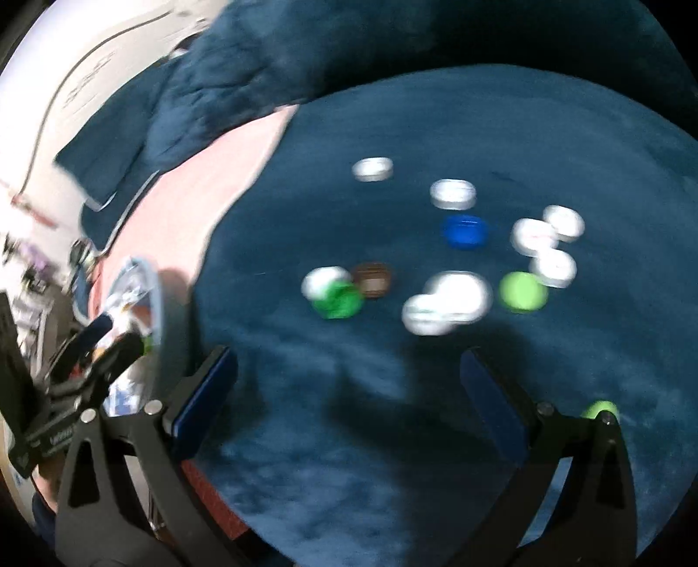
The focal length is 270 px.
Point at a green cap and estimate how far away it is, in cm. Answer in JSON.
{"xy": [343, 300], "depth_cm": 19.4}
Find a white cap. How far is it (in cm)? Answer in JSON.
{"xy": [532, 235], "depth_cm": 15.9}
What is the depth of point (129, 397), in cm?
20.6
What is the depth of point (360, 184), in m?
0.25
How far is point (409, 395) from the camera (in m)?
0.17
